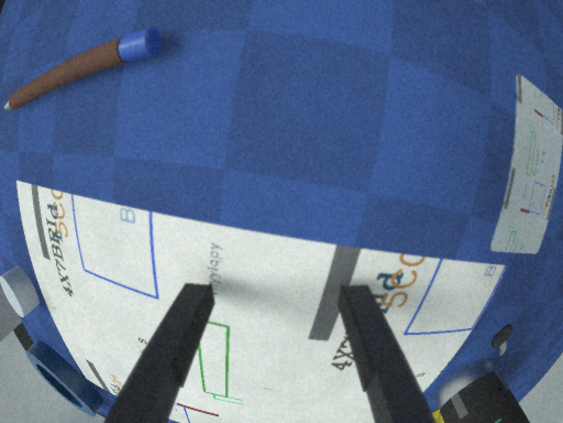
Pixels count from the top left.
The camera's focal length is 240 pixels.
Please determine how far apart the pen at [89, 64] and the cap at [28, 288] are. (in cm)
18.0 cm
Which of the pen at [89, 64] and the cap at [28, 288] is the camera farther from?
the cap
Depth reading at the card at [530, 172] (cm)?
6.7 cm
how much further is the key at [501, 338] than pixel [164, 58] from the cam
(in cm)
2.9 cm
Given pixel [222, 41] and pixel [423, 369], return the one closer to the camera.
pixel [222, 41]
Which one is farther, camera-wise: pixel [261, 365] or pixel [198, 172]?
pixel [261, 365]
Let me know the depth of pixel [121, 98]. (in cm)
7.0 cm
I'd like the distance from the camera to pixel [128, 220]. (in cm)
8.4 cm
